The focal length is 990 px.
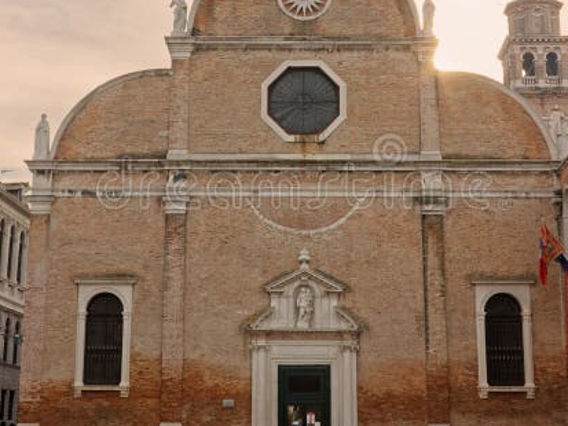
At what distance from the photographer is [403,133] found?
27.8m

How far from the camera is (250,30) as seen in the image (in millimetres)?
28588

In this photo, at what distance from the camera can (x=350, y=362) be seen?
26416 mm

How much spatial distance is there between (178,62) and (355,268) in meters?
7.80

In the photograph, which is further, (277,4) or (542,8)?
(542,8)

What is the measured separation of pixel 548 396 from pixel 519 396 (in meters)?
0.78

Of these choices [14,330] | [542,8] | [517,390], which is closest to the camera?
[517,390]

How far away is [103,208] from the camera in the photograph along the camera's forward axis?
27470 mm

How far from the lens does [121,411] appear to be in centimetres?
2625

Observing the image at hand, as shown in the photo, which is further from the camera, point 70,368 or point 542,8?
point 542,8

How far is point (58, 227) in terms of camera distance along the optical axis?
2747 centimetres

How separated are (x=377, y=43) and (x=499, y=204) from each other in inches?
227

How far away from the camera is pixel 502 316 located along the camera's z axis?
26.8 meters

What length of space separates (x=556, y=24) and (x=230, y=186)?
39.8 meters

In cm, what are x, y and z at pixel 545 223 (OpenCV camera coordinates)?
(721, 28, 2716)

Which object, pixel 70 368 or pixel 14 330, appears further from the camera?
pixel 14 330

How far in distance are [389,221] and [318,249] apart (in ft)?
6.91

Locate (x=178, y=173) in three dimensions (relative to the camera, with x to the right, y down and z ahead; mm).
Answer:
(-2919, -1086, 27324)

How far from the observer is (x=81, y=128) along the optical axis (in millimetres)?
28232

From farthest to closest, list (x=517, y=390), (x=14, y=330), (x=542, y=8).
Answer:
1. (x=542, y=8)
2. (x=14, y=330)
3. (x=517, y=390)

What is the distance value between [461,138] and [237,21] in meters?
7.32

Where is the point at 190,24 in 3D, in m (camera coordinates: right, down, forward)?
(-2.72, -5.50, 28.58)

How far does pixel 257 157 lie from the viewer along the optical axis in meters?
27.5
